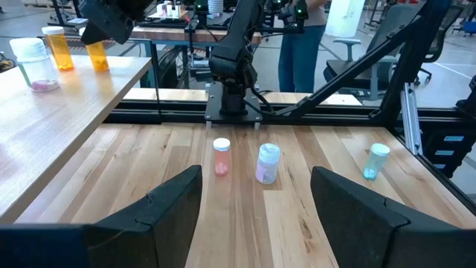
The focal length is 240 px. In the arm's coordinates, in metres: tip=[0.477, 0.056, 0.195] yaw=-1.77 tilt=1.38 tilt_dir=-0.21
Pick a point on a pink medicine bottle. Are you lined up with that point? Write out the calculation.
Pink medicine bottle: pixel (220, 142)
Spot straight below the gripper: below the image
Offset right in the image ≈ -0.038 m
Offset up in the image ≈ 0.237 m
Image right, in the arm's axes = (cos(yaw), sin(yaw)) = (cos(-1.77), sin(-1.77)) = (-0.198, -0.980)
Image up, in the arm's axes = (-sin(yaw), cos(yaw)) = (0.980, -0.198)
Move = offset right × image right + offset up × image up = -0.038 × (-0.198, -0.980) + 0.237 × (0.980, -0.198) = (0.240, -0.010) m
New position = tip + move = (0.477, 0.056) + (0.240, -0.010) = (0.717, 0.046) m
Length of the move = √(0.240² + (-0.010)²) = 0.240 m
Lined up (within 0.02 m)? 0.240 ≥ 0.02, so no
